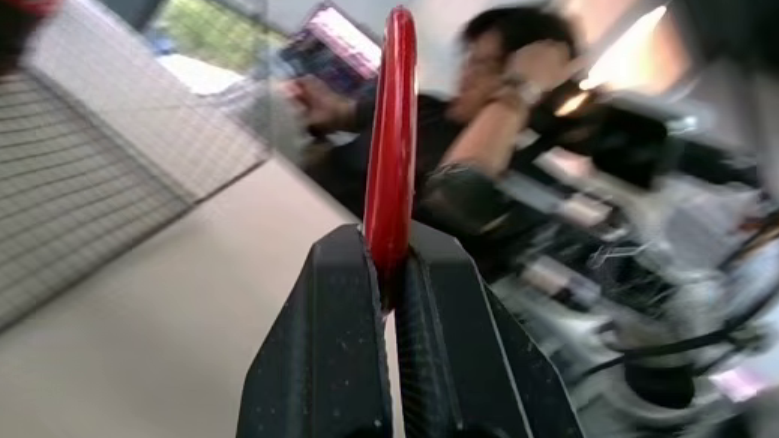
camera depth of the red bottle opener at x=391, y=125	0.084 m
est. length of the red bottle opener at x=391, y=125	0.045 m
